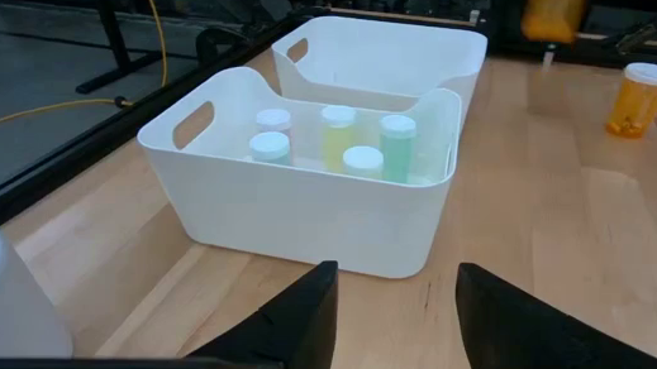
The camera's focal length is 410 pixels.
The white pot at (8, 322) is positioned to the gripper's left.
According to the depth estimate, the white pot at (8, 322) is 0.172 meters from the camera.
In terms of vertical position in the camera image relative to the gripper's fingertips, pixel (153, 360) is further down.
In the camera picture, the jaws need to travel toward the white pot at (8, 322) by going down.
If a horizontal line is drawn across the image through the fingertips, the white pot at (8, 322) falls below it.
